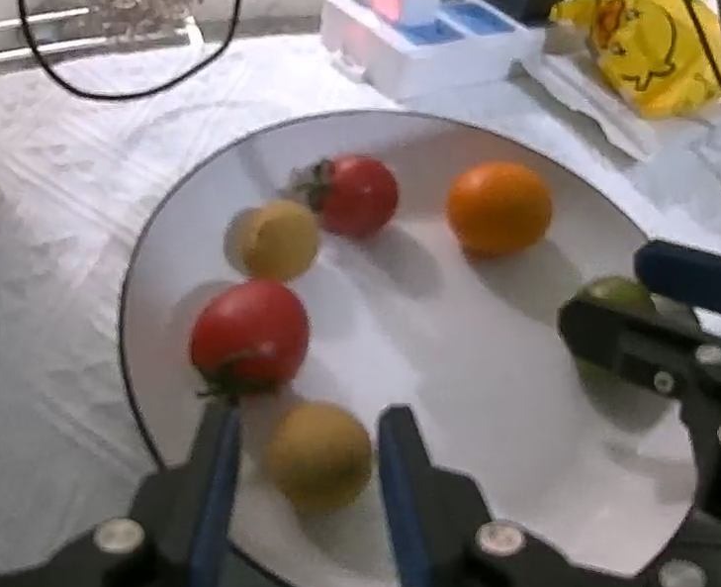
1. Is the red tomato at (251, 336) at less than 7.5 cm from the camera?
No
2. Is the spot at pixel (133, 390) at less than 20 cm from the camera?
Yes
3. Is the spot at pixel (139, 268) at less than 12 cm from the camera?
No
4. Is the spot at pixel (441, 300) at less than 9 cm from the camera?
No
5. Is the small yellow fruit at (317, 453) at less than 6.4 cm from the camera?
No
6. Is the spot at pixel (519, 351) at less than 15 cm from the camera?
No
